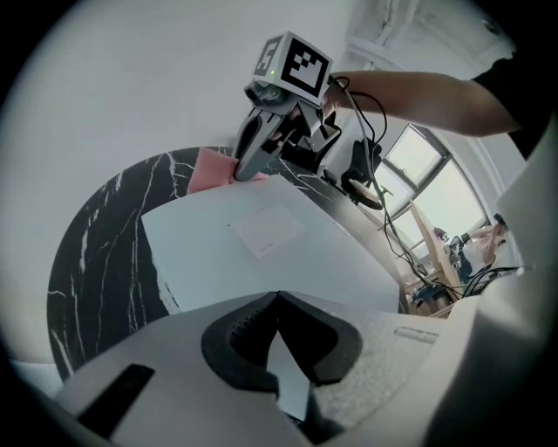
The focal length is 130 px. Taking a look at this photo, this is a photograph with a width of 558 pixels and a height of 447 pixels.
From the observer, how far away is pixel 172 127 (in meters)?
0.411

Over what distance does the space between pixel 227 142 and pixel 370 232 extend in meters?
0.925

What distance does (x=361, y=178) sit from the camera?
1608mm

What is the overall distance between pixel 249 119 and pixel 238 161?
0.071 meters

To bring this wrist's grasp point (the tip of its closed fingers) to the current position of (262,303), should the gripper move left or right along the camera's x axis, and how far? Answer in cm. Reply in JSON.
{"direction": "left", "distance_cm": 1.9}

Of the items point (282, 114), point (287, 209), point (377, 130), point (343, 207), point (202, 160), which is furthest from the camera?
point (377, 130)

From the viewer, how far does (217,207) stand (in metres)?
0.153

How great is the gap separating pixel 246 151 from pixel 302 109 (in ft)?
0.289

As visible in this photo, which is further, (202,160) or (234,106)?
(234,106)

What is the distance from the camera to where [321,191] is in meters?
0.414

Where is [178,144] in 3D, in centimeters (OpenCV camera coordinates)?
(-48.5, -39.7, 49.0)

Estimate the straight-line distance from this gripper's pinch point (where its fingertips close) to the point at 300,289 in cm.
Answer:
3.2

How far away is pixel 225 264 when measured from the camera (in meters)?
0.114

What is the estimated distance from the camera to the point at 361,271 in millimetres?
166

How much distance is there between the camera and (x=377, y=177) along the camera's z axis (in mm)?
1840

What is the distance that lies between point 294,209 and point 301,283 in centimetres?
11.1

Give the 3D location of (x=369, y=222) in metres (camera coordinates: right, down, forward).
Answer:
(0.323, -0.013, 0.412)

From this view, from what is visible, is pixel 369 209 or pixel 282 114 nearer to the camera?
pixel 282 114

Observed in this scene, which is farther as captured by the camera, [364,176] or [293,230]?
[364,176]

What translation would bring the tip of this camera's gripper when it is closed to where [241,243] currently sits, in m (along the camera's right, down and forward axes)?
(-0.045, -0.035, 0.024)

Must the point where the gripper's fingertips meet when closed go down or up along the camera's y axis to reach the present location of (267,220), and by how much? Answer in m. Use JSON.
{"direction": "up", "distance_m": 0.060}

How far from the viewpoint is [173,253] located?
0.102 metres

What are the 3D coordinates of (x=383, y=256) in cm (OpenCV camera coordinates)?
(30.6, 8.8, 31.9)

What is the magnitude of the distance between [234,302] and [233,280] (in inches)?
1.65

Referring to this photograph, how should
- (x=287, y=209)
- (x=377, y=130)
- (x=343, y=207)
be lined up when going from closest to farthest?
(x=287, y=209) → (x=343, y=207) → (x=377, y=130)

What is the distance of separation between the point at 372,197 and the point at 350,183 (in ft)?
1.074

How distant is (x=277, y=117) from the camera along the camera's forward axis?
12.8 cm
